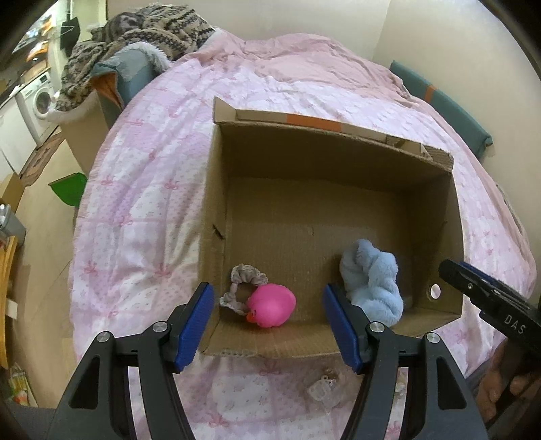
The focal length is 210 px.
### If I tell you to grab whichever is farther left in the image, which do you take, the pale blue plush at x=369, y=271 or the hot-pink toy?
the hot-pink toy

### To hold on to the pale blue plush for as long as possible while panning, which way should the camera go, left or right?
right

